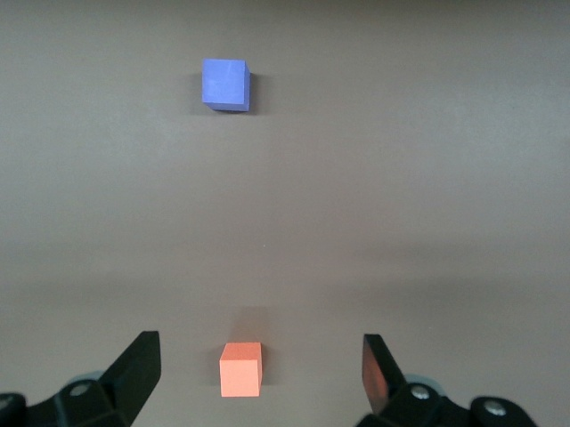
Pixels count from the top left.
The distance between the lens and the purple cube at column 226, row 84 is 476 mm.
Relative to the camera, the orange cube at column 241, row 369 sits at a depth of 540 mm.
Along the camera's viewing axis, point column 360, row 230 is 565 mm out.
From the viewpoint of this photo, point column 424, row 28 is 523 mm away.
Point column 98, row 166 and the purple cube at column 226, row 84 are 254 mm apart.
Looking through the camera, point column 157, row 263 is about 572 mm away.
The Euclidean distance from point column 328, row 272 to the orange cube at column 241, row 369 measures 206 mm.
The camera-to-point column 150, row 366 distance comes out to 143 mm.
